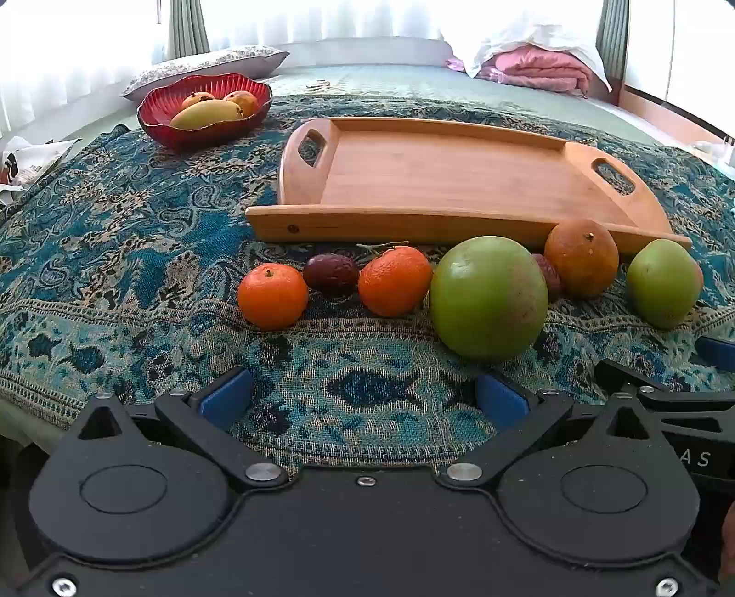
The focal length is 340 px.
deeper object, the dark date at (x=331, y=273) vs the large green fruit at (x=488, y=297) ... The dark date
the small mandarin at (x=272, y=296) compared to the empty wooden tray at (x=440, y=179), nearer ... The small mandarin
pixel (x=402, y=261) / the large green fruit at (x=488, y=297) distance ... 4.7 centimetres
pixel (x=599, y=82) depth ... 112.3 centimetres
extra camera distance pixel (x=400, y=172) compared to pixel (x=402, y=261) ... 14.1 centimetres
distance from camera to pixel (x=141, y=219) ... 26.8 centimetres
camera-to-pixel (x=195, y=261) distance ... 20.7 centimetres
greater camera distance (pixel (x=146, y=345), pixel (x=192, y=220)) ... Pixel (x=192, y=220)
